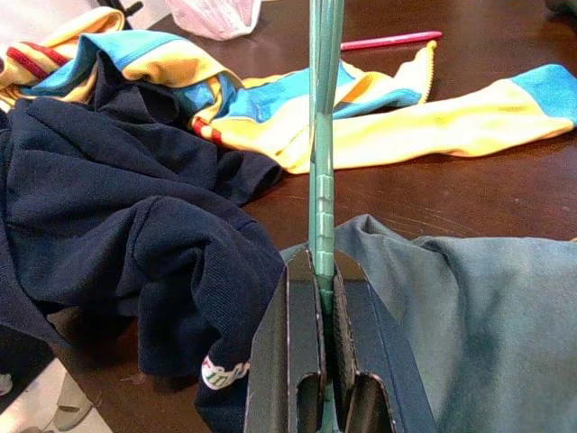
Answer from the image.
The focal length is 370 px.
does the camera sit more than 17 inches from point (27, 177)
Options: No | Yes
No
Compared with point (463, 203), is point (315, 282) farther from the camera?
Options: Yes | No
No
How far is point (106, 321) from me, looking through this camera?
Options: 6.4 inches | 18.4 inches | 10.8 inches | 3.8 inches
10.8 inches
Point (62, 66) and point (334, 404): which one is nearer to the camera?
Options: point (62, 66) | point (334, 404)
point (334, 404)
